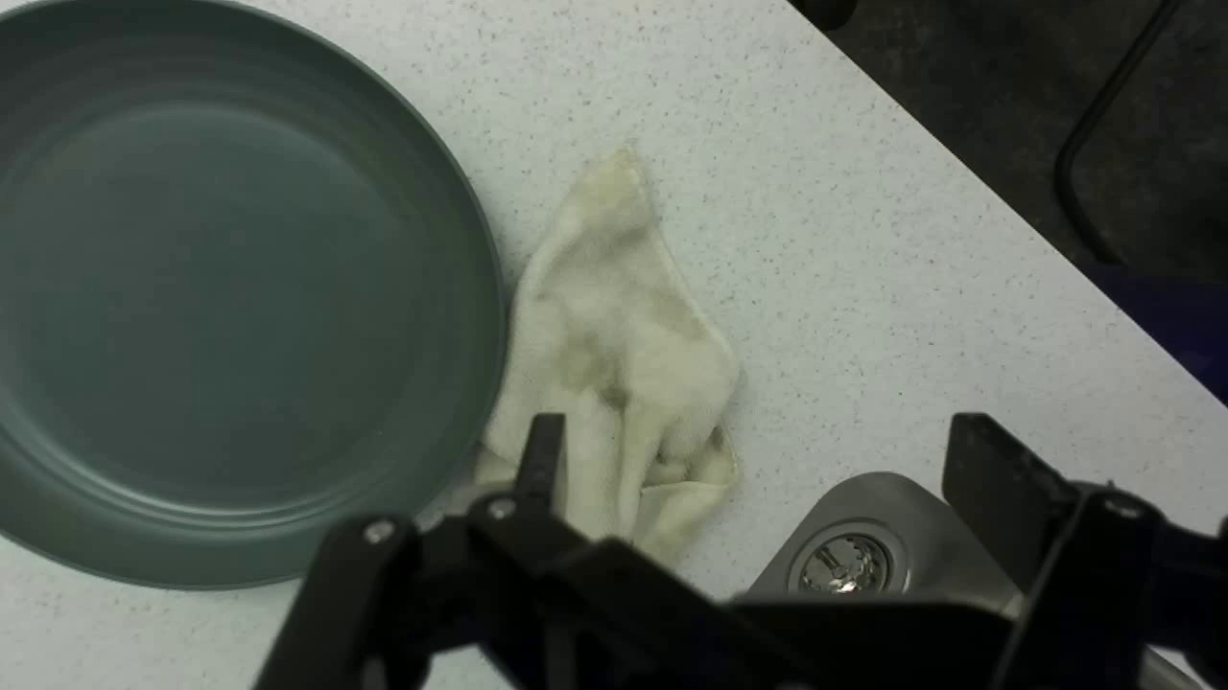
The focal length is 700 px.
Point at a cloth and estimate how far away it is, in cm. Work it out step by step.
Position in the image: (620, 356)
Edge pixels: (510, 326), (736, 376)
Apparent size = √((736 - 510)² + (376 - 326)²) = 231 px
Physical size ≈ 11.3 cm
Distance from the camera = focal length × physical size / apparent size = 700 × 11.3 / 231 = 34.2 cm
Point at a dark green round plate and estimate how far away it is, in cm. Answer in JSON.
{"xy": [253, 286], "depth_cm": 32.2}
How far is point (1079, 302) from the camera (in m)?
0.406
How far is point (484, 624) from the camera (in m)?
0.117
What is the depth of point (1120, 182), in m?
1.374
